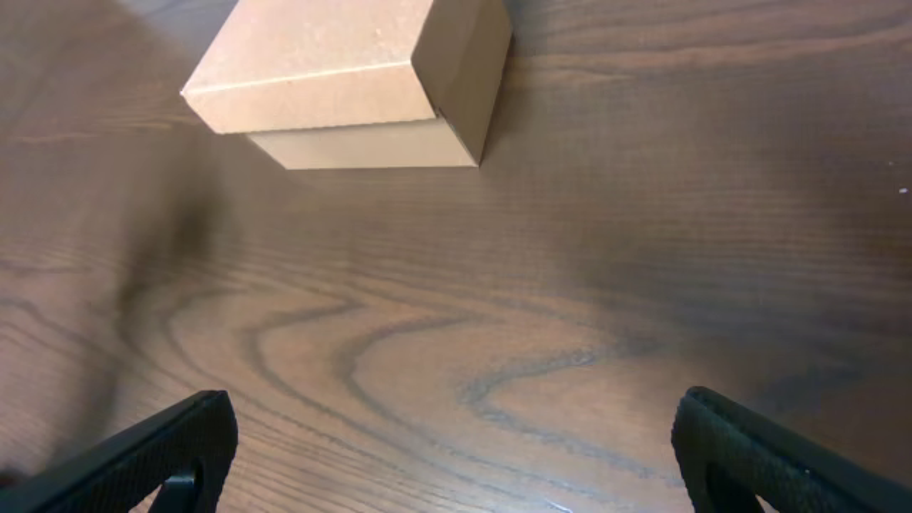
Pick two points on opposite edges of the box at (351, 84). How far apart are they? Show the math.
True size ≈ 22.8 cm
Edges: (185, 84), (499, 84)
Size in pixels = 499 − 185 = 314 px
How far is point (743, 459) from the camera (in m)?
0.073
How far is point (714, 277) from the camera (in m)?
0.245
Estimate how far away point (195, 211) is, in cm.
45.8
